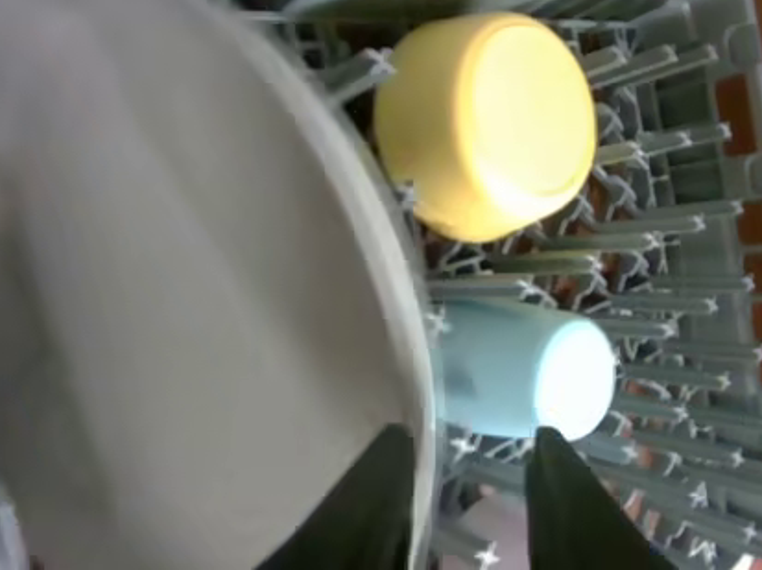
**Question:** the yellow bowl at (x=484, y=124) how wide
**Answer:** 0.113 m

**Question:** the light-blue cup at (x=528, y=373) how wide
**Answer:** 0.083 m

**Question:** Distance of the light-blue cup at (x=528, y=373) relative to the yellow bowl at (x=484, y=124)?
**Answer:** 0.111 m

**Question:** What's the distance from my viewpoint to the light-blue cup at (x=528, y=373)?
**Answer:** 0.262 m

